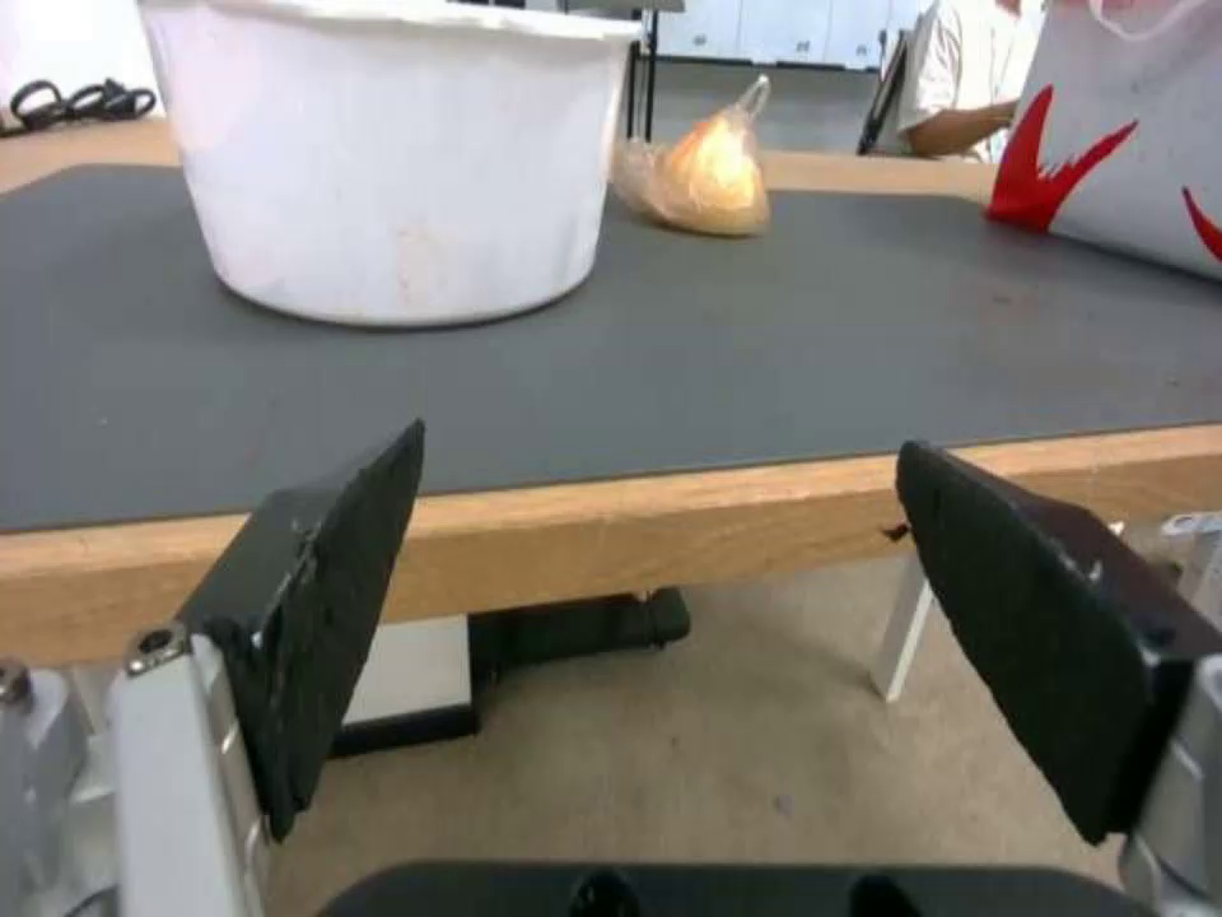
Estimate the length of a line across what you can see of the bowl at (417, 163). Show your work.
Physical size: about 18.3 cm
Opposite edges: (181, 163), (610, 163)
Size in pixels = 610 - 181 = 429 px
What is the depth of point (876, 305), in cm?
34.4
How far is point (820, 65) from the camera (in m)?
3.012
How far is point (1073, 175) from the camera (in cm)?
48.6
